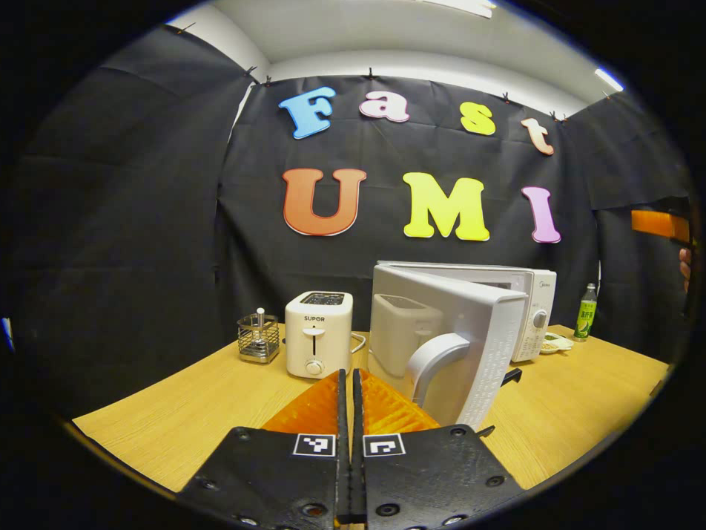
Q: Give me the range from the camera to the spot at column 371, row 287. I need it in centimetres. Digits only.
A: 81.3
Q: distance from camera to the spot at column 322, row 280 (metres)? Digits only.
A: 0.812
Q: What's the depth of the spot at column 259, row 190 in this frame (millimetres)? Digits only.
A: 819
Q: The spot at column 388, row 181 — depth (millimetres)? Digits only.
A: 842
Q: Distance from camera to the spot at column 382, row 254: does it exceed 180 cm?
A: no
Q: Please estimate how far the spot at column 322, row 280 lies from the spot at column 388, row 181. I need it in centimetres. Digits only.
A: 48.8
